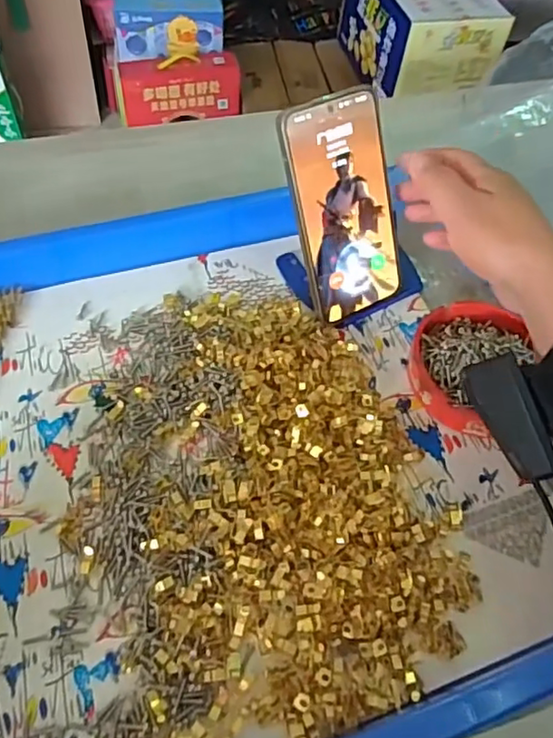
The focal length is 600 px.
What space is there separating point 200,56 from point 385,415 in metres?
1.357

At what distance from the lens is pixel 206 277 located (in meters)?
0.475

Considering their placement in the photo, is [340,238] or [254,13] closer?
[340,238]

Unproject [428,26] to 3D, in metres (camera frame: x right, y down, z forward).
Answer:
(0.358, -0.806, 1.356)

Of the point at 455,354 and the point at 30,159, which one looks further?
the point at 30,159

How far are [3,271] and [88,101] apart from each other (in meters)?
1.481

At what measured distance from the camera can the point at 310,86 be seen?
1.631 metres

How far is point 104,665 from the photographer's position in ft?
1.068

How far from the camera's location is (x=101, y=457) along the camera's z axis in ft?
1.264

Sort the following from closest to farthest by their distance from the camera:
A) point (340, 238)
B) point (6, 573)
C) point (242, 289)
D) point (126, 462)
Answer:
point (6, 573) → point (126, 462) → point (340, 238) → point (242, 289)

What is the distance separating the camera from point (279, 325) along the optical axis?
1.456 ft

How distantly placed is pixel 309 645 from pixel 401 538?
79 millimetres

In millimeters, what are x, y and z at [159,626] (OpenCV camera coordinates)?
(-62, 135, 331)

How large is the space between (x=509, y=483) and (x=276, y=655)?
18.1 centimetres

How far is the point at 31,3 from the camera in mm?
1500

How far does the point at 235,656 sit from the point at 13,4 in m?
1.715

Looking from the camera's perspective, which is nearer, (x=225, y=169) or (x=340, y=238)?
(x=340, y=238)

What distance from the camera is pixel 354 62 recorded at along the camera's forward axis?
1.684 meters

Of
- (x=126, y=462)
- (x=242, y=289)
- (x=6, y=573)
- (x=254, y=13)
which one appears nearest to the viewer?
(x=6, y=573)

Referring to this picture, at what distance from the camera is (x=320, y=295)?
43.5 cm

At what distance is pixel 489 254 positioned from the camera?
1.152ft

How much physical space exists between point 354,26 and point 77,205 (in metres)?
1.383

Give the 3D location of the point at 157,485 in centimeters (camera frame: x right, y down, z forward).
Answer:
(-7.3, 7.0, 37.4)
